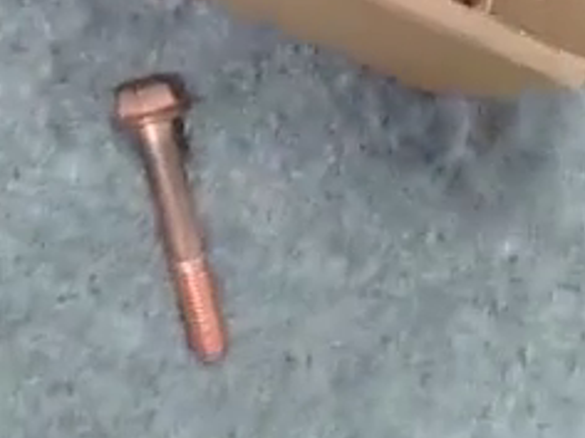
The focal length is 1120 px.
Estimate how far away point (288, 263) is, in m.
0.321
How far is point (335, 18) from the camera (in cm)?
27.4
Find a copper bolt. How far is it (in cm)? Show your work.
Location: (149, 105)
Edge pixels: (147, 77), (190, 351)
Apparent size = √((190 − 147)² + (351 − 77)²) = 277 px
Physical size ≈ 7.4 cm
Distance = focal length × physical size ÷ apparent size = 1120 × 7.4 ÷ 277 = 29.9 cm
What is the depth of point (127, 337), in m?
0.304
